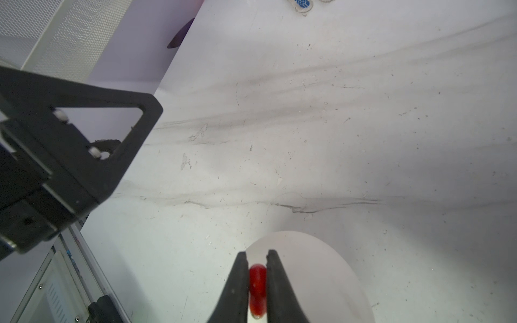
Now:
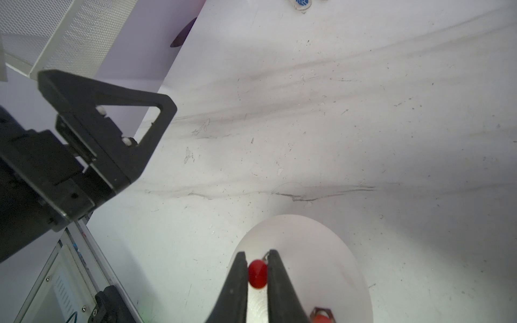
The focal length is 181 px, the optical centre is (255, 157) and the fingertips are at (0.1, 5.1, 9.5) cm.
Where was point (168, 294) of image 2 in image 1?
[163, 306]
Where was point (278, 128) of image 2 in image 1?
[278, 136]
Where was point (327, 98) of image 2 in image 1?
[329, 106]
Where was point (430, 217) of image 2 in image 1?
[436, 233]
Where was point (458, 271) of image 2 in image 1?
[465, 292]
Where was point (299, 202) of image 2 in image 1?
[299, 214]
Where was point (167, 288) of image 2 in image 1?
[162, 300]
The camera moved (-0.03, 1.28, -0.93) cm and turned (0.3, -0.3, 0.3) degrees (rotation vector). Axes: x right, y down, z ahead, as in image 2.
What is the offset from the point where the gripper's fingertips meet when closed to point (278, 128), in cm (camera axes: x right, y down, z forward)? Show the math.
Same point in image 1: (278, 136)
Lens distortion: small
Without the rotation = (278, 136) rotated by (-0.3, 0.3, -0.3) degrees = (279, 137)
Parallax in y = 137 - 128 = 9 px, too small to triangulate
Estimated depth ≈ 27.4 cm
Right of the camera ≈ 3.6 cm
Down from the camera ≈ -4.1 cm
Offset = (right, down, depth) - fingertips = (3.6, -4.1, 27.4) - (0.1, 5.1, 9.5) = (3.5, -9.2, 17.9) cm
Between the fingers? no
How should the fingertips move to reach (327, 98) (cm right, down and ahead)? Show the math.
Same point in image 1: (329, 106)
Lens distortion: small
Without the rotation = (329, 106) rotated by (-0.3, 0.3, -0.3) degrees = (330, 107)
Parallax in y = 107 - 98 = 9 px, too small to triangulate
Estimated depth ≈ 25.5 cm
Right of the camera ≈ 10.2 cm
Down from the camera ≈ -7.7 cm
Offset = (right, down, depth) - fingertips = (10.2, -7.7, 25.5) - (0.1, 5.1, 9.5) = (10.1, -12.8, 16.0) cm
Between the fingers? no
